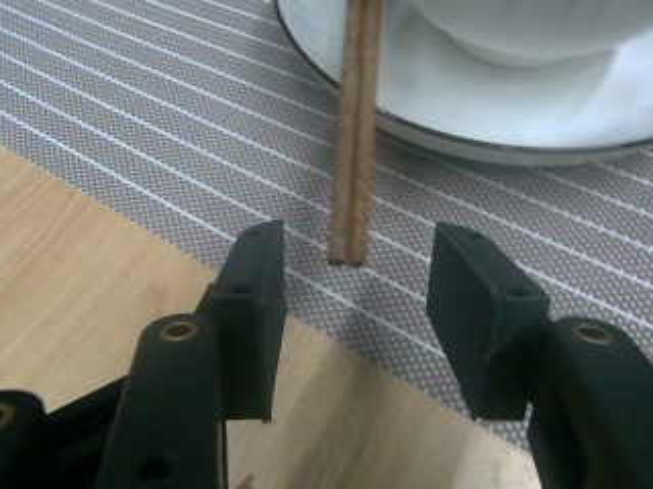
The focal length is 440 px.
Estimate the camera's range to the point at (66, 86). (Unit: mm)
194 millimetres.
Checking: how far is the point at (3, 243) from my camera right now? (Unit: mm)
158 millimetres.
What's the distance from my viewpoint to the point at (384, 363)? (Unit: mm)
129 millimetres.
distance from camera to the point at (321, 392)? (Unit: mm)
127 millimetres.
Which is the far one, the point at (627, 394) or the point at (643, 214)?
The point at (643, 214).
